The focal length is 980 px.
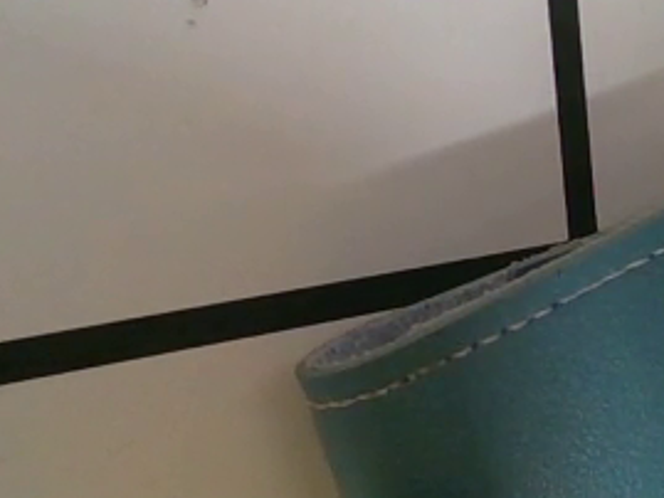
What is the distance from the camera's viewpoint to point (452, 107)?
0.344 feet

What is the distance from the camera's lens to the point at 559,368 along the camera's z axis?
9.4 cm

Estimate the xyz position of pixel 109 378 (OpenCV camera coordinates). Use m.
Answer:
(-0.021, 0.012, 0.097)

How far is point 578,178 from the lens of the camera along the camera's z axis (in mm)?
110

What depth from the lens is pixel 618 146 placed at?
112mm

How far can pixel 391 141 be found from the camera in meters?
0.103

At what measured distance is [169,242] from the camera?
9.7cm

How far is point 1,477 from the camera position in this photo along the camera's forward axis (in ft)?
0.310

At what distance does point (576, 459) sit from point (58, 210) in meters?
0.055

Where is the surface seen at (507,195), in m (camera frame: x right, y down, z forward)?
(0.020, -0.006, 0.108)

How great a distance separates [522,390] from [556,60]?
0.039 metres

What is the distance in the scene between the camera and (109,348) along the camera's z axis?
9.6 cm

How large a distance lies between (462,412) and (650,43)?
0.169ft

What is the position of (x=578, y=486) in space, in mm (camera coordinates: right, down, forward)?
(24, 24, 95)

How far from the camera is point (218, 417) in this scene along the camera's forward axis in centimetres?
10.0

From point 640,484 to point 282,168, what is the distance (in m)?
0.049
